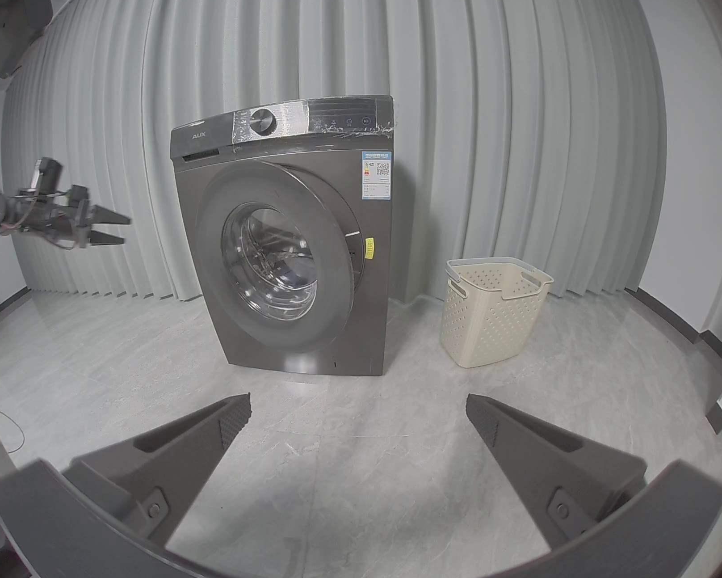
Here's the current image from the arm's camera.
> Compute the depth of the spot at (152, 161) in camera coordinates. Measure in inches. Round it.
33 in.
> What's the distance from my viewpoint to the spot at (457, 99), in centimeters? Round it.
Close to 80 cm.
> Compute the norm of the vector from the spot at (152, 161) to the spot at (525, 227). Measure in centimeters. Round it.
approx 203 cm
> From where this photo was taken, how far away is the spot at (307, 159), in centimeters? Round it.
Looks like 48 cm.
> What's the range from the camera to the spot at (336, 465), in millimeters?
It's roughly 534 mm from the lens.
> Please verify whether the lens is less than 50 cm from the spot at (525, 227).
no
